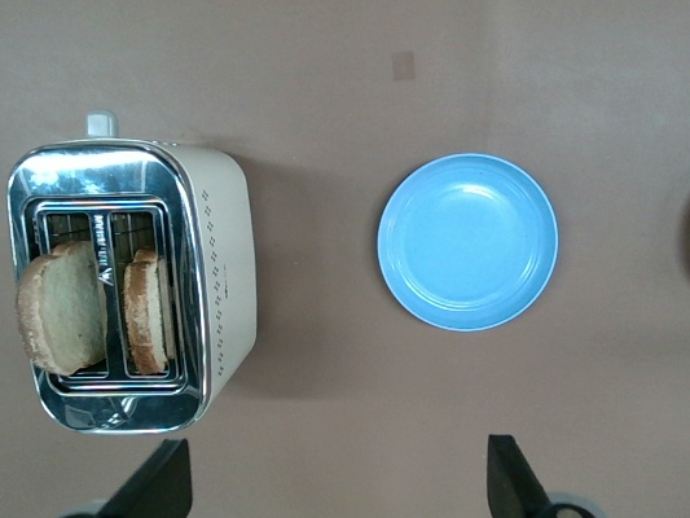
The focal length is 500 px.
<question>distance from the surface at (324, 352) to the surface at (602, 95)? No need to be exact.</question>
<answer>Around 43cm.</answer>
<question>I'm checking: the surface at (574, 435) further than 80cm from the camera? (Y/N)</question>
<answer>N</answer>
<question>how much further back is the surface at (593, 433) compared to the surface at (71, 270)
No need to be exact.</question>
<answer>About 18cm.</answer>
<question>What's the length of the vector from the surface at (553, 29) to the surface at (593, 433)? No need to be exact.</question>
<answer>Straight line: 48cm.</answer>
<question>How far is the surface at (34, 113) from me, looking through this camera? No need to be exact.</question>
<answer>Looks like 58cm.</answer>
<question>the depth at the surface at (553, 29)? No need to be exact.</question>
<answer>52cm, roughly.</answer>
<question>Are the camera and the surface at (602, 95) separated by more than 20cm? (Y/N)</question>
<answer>Y</answer>
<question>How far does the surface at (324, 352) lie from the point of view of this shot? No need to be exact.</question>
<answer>Maybe 61cm.</answer>
